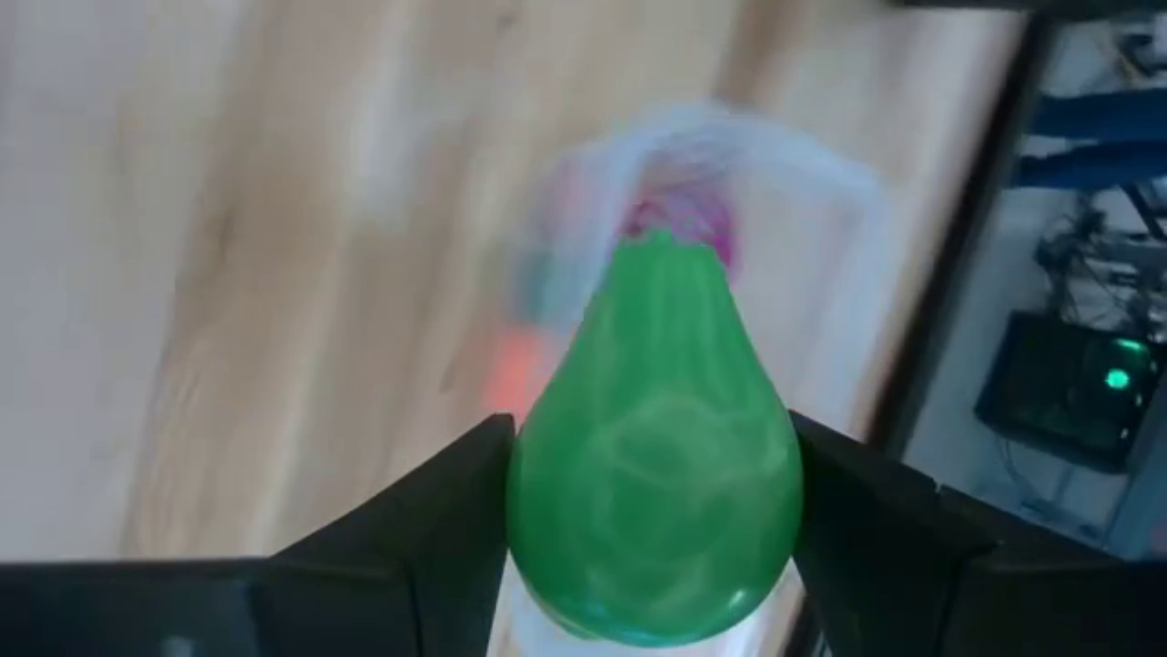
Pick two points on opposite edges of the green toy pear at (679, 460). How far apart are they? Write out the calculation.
Actual size ≈ 4.2 cm
Edge pixels: (546, 390), (800, 523)
Size in pixels = √((800 − 546)² + (523 − 390)²) = 287 px
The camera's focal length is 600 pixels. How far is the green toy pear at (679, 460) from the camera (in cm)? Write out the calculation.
Distance from the camera = focal length × actual size ÷ size in pixels = 600 × 4.2 ÷ 287 = 8.8 cm
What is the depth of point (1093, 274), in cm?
253.1
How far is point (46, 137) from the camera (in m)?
0.153
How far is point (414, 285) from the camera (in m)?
0.214
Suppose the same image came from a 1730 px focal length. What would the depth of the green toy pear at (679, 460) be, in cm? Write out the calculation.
Distance from the camera = focal length × actual size ÷ size in pixels = 1730 × 4.2 ÷ 287 = 25.3 cm
